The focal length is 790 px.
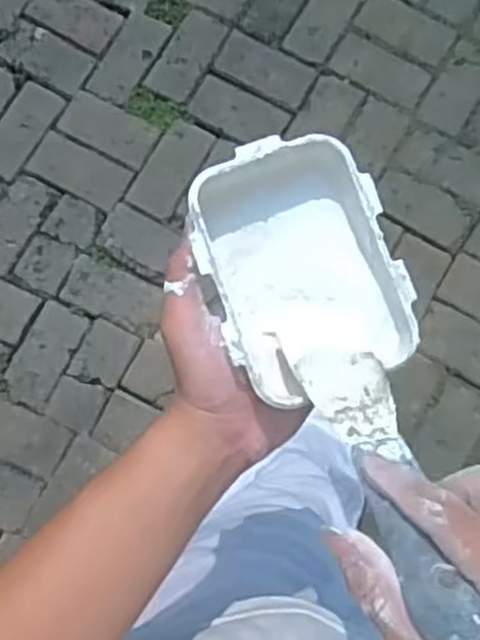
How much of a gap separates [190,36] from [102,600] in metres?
1.365

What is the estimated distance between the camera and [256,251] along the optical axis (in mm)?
467

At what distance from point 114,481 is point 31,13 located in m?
1.424

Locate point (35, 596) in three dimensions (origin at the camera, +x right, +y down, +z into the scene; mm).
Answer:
(-95, 129, 388)

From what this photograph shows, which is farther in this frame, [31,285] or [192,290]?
[31,285]

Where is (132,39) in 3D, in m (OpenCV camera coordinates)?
(-0.219, -0.573, 1.580)

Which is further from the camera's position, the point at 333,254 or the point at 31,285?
the point at 31,285

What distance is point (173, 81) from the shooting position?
1.559 metres

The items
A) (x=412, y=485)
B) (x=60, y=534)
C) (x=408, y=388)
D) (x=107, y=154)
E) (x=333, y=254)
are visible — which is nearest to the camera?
(x=412, y=485)

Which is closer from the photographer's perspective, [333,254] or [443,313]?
[333,254]

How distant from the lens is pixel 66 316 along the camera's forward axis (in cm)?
150.1

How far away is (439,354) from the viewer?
141.4 cm

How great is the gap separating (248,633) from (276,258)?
0.779ft

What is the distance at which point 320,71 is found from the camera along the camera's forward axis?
5.018 ft

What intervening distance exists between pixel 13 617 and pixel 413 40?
1.422 metres

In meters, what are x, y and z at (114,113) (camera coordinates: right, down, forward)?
(-0.251, -0.415, 1.563)

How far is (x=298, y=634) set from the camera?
1.664 ft

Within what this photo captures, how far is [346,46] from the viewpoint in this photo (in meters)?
1.534

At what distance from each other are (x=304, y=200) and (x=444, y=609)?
0.245 m

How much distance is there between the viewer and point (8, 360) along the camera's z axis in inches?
59.41

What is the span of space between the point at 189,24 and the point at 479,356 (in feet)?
2.854

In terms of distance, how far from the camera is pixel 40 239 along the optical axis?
153.4 cm

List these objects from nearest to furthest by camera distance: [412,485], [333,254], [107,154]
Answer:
[412,485]
[333,254]
[107,154]
